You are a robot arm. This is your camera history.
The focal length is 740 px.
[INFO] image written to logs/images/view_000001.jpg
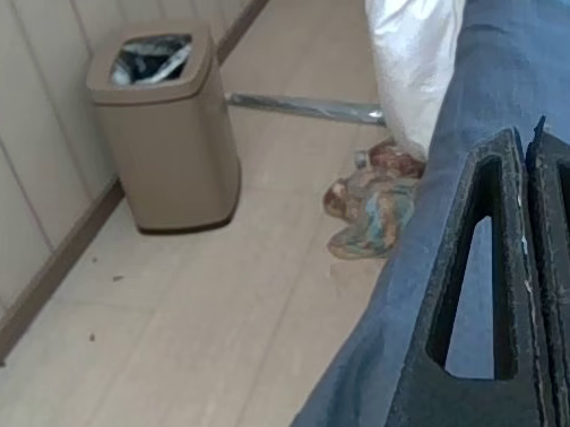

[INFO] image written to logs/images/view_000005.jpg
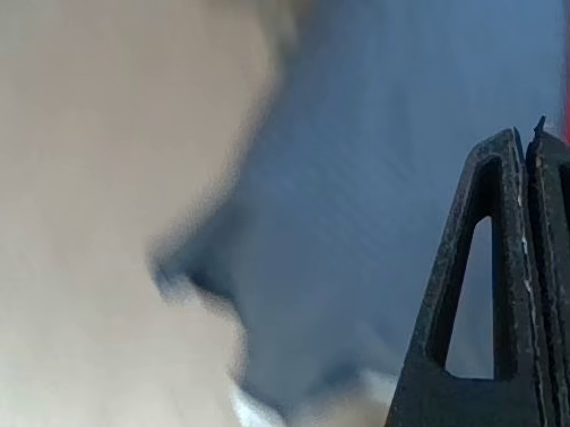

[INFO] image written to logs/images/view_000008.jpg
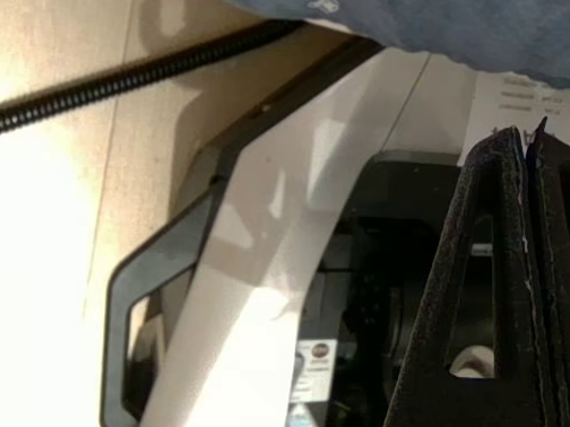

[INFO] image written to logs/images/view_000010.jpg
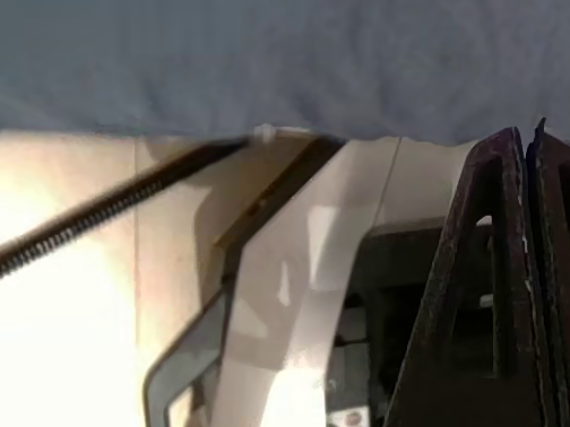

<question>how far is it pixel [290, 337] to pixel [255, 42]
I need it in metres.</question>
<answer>0.39 m</answer>
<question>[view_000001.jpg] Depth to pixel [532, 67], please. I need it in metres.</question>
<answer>0.54 m</answer>
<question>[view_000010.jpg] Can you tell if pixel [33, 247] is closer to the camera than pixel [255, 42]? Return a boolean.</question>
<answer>False</answer>
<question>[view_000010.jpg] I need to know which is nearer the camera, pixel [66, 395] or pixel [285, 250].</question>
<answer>Pixel [285, 250]</answer>
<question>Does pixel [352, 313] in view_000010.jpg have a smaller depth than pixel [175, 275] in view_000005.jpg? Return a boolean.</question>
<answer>False</answer>
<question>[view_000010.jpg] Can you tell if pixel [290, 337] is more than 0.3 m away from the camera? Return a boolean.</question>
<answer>True</answer>
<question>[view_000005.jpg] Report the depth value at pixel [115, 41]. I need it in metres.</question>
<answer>1.23 m</answer>
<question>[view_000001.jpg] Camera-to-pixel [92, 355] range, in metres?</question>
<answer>1.29 m</answer>
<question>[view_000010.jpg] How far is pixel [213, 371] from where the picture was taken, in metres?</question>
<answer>0.62 m</answer>
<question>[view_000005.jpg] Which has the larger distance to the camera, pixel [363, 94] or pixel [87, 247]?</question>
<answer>Pixel [87, 247]</answer>
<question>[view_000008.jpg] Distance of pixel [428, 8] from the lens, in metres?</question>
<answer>0.28 m</answer>
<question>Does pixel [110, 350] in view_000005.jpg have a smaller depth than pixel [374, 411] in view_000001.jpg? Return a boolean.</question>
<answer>False</answer>
